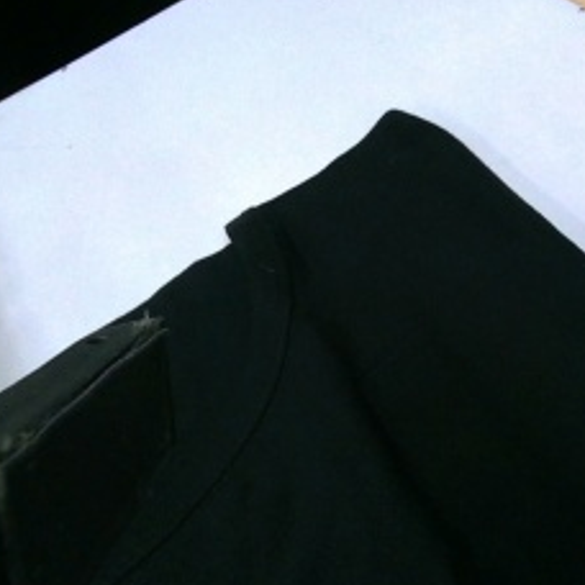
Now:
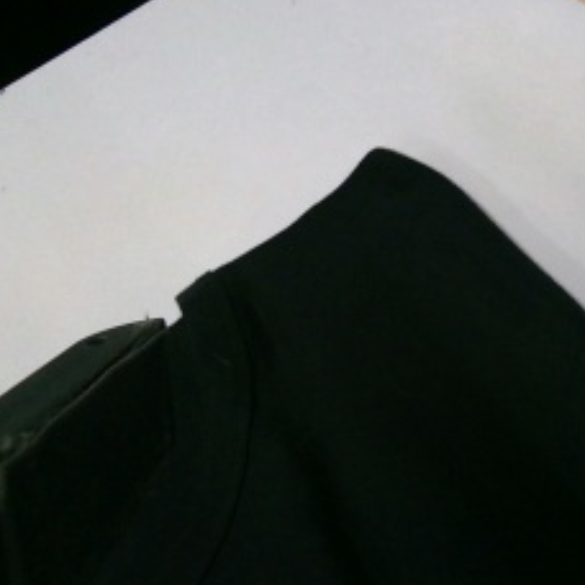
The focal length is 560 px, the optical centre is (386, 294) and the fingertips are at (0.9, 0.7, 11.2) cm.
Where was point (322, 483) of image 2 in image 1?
[349, 361]
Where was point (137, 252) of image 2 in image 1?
[188, 195]
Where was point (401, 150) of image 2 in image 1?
[412, 112]
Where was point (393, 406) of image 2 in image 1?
[407, 306]
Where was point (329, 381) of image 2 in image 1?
[354, 287]
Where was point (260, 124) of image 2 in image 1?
[291, 93]
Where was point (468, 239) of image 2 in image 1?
[467, 181]
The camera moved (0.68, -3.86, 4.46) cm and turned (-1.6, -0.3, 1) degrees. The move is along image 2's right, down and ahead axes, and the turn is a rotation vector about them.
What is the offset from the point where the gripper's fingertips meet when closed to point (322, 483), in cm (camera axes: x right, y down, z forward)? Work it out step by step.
Match in image 1: (349, 361)
Lens distortion: small
Without the rotation = (349, 361) rotated by (1.6, 0.3, -1) degrees = (353, 346)
Disparity in y = 346 − 483 = -137 px
Pixels from centre = 346 − 294 = 52 px
Depth = (focal length × move down − pixels from centre × move ahead) ÷ disparity = (560 × (-3.86) − 52 × 4.46) ÷ (-137) = (-2161.6 − 231.92) ÷ (-137) = -2393.52 ÷ (-137) = 17.5 cm
Right of the camera = (x − centre x) × depth ÷ focal length = (322 − 386) × 17.5 ÷ 560 = -2.0 cm
Down from the camera = (y − centre y) × depth ÷ focal length = (483 − 294) × 17.5 ÷ 560 = 5.9 cm
Offset = (right, down, depth) − fingertips = (-2.0, 5.9, 17.5) − (0.9, 0.7, 11.2) = (-2.9, 5.2, 6.3) cm
Would closing now pinch that exact spot? no
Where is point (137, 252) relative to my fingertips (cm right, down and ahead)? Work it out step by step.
Match in image 1: (188, 195)
Lens distortion: small
Without the rotation = (188, 195) rotated by (1.6, 0.3, -1) degrees = (188, 182)
Disparity in y = 182 − 252 = -70 px
Pixels from centre = 182 − 294 = -112 px
Depth = (focal length × move down − pixels from centre × move ahead) ÷ disparity = (560 × (-3.86) − (-112) × 4.46) ÷ (-70) = (-2161.6 − (-499.52)) ÷ (-70) = -1662.08 ÷ (-70) = 23.7 cm
Right of the camera = (x − centre x) × depth ÷ focal length = (137 − 386) × 23.7 ÷ 560 = -10.5 cm
Down from the camera = (y − centre y) × depth ÷ focal length = (252 − 294) × 23.7 ÷ 560 = -1.8 cm
Offset = (right, down, depth) − fingertips = (-10.5, -1.8, 23.7) − (0.9, 0.7, 11.2) = (-11.4, -2.5, 12.5) cm
Would closing now pinch that exact spot? no
